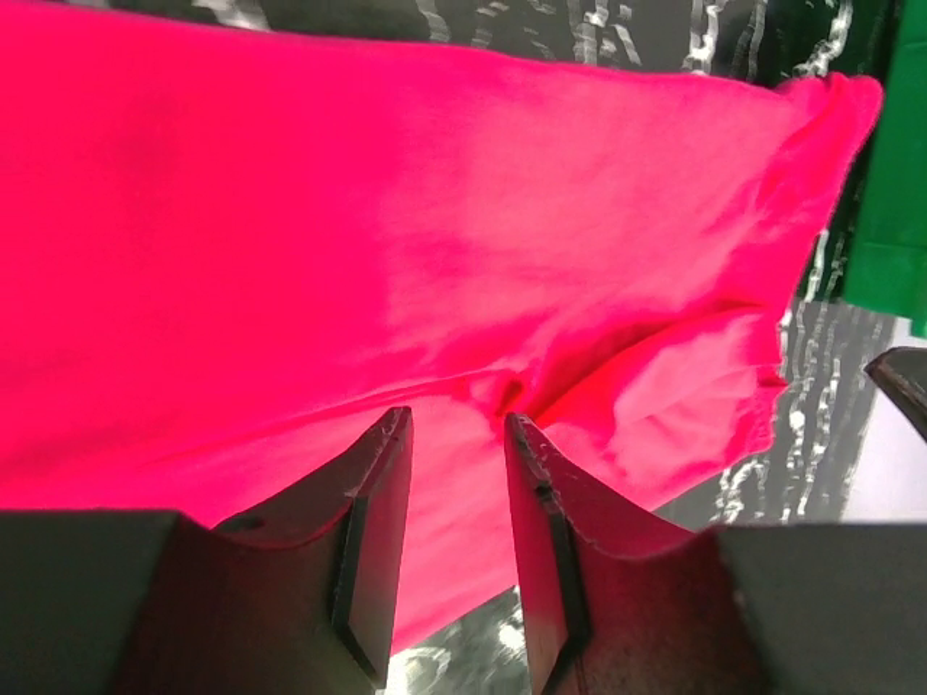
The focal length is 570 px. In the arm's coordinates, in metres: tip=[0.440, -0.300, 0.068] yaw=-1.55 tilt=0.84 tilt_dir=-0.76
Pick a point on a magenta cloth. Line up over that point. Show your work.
Magenta cloth: pixel (278, 238)
Where the gripper would land: (372, 378)
Offset right in the picture ≈ -0.026 m
Offset up in the picture ≈ 0.047 m
Picture right, in the arm's axes = (cos(yaw), sin(yaw)) = (cos(-1.55), sin(-1.55)) = (0.021, -1.000)
Picture up, in the arm's axes = (-sin(yaw), cos(yaw)) = (1.000, 0.021)
Move = offset right * picture right + offset up * picture up = -0.026 * (0.021, -1.000) + 0.047 * (1.000, 0.021) = (0.046, 0.027) m
New position = tip + move = (0.440, -0.300) + (0.046, 0.027) = (0.486, -0.273) m
Distance to move = sqrt(0.046^2 + 0.027^2) = 0.053 m
Lined up before moving (within 0.02 m)? 0.053 >= 0.02, so no
